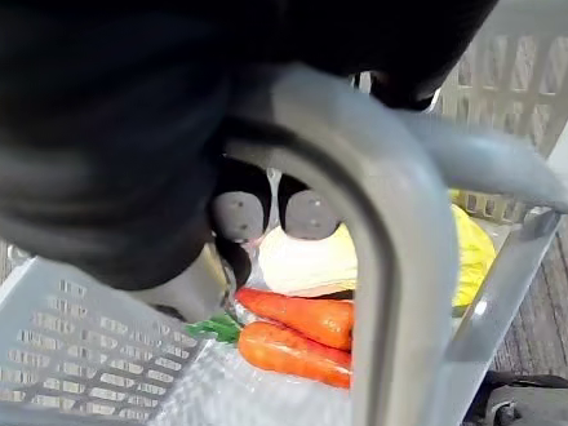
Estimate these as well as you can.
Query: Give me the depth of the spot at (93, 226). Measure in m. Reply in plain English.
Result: Close to 0.06m.
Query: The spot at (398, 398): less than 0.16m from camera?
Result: Yes.
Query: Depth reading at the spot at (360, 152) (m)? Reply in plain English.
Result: 0.06m from the camera.
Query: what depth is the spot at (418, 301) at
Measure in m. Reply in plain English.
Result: About 0.07m from the camera.
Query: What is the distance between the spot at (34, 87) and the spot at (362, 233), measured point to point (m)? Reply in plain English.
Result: I'd say 0.05m.
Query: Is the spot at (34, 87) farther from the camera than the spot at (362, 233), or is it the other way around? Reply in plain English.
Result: My answer is the spot at (362, 233).
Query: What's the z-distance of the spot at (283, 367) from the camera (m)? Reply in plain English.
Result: 0.32m, roughly.
